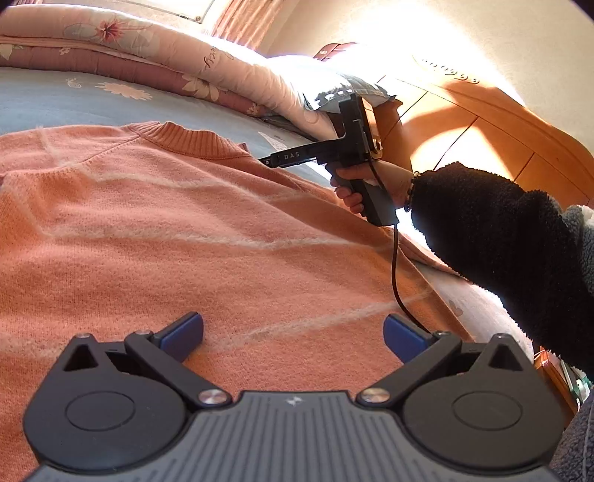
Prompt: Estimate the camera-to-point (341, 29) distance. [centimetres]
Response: around 140.4 cm

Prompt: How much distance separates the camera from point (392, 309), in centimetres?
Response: around 26.3 cm

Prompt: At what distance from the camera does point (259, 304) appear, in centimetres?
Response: around 18.2 cm

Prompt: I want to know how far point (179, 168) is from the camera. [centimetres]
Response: around 28.0 cm

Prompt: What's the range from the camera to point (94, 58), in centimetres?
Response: around 46.7 cm

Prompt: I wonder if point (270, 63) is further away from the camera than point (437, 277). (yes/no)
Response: yes

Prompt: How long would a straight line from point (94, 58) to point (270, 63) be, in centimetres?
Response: around 61.4 cm

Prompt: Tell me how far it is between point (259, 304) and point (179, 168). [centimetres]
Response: around 19.2 cm

